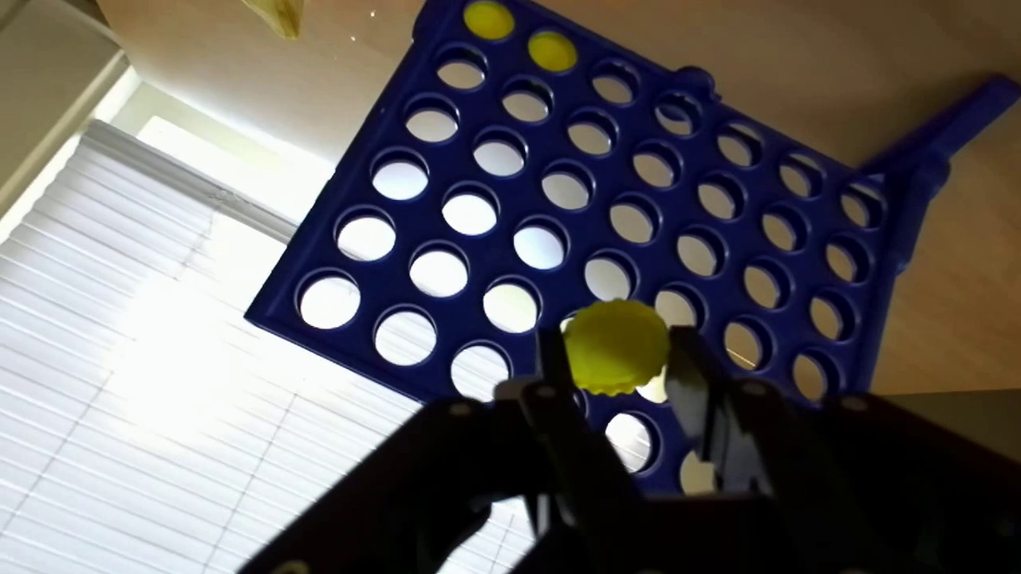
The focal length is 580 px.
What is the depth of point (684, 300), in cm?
27.6
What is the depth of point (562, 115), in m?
0.28
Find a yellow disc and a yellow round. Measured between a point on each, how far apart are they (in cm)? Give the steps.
Yellow disc: at (615, 336), depth ≈ 16.1 cm
Yellow round: at (551, 49), depth ≈ 28.9 cm
Offset across the image ≈ 13.3 cm
Depth offset = 28.9 - 16.1 = 12.8 cm
Straight-line distance = sqrt(offset across the image^2 + depth offset^2) = sqrt(13.3^2 + 12.8^2) = 18.5 cm
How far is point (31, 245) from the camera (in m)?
0.70
